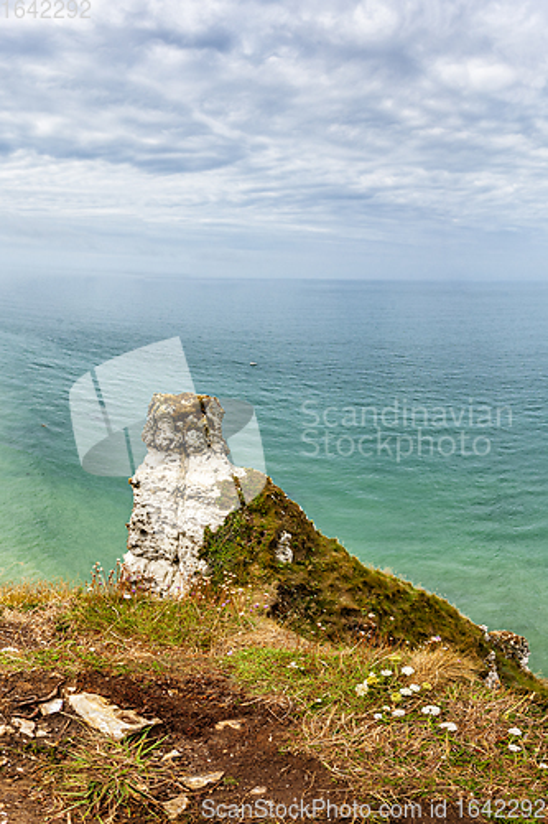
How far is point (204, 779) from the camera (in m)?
3.971
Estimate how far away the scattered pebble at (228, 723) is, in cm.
462.5
